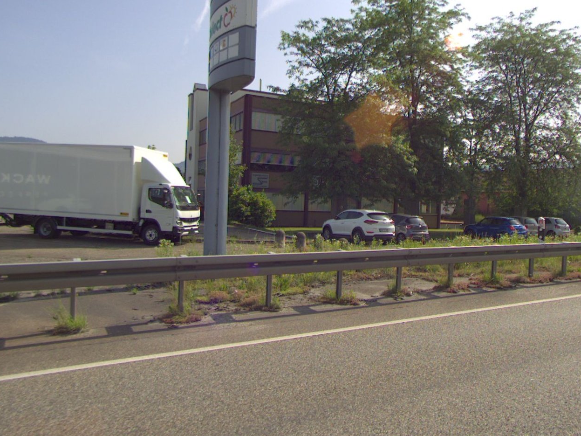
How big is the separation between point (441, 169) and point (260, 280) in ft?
75.8

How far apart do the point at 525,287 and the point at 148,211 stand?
1253 centimetres

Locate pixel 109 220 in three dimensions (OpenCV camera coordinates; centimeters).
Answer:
(-665, 7, 1710)

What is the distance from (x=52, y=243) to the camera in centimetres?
1495

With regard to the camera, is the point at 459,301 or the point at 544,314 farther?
the point at 459,301

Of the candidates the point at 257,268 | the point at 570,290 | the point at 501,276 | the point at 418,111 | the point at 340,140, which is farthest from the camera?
the point at 418,111

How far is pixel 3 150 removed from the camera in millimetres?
17628

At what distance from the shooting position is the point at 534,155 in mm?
36857

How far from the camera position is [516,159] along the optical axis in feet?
111

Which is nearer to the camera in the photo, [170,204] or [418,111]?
[170,204]

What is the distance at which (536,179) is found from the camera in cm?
3506

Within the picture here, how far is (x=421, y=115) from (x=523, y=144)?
1086cm

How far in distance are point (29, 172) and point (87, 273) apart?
14.2 m

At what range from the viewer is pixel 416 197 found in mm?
32351

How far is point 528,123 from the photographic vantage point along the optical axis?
37.3 meters

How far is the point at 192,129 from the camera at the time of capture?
4962cm

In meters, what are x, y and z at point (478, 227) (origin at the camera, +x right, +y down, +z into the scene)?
(12.16, 0.56, 29.22)

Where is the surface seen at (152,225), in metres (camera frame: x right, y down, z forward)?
(-4.99, 0.26, 16.74)

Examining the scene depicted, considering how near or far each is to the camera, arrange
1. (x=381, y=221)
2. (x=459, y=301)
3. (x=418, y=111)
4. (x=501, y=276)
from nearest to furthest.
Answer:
1. (x=459, y=301)
2. (x=501, y=276)
3. (x=381, y=221)
4. (x=418, y=111)

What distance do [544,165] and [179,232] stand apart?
29100 millimetres

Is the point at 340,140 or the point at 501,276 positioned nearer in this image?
the point at 501,276

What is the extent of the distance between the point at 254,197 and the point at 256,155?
41.6ft

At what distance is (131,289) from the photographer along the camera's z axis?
8.04m
